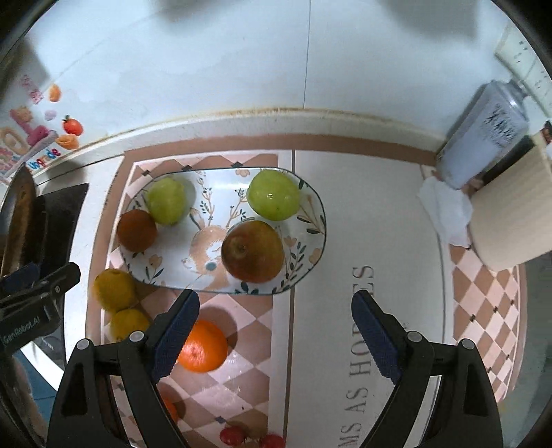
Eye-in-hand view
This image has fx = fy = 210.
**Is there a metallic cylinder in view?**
Yes, there is a metallic cylinder at the upper right.

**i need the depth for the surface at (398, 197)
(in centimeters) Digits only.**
27.6

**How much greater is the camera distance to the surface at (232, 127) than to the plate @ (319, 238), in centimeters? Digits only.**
6.9

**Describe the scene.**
A white patterned plate holding green and brown round items sits on a counter with a checkered pattern. More round items, including an orange one, lie below it, and a metallic cylinder and a white cloth are at the right. Black gripper parts reach in from the bottom and left edges.

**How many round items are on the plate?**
There are four round items on the plate.

